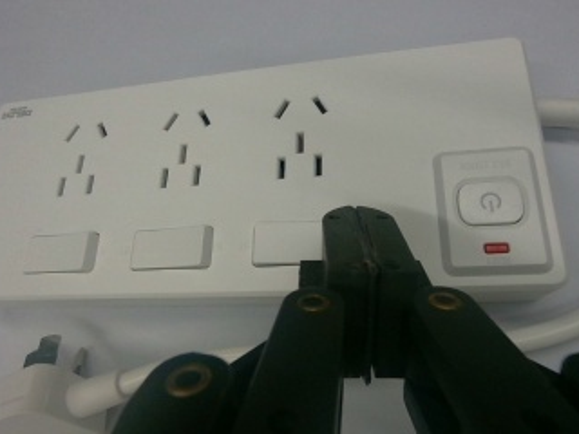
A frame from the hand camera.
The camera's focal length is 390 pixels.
depth at the power button seen at (487, 199): 11.0 centimeters
measured depth of the spot at pixel (379, 214): 10.9 centimeters
camera-to-plug seen at (22, 384) distance: 12.4 centimeters
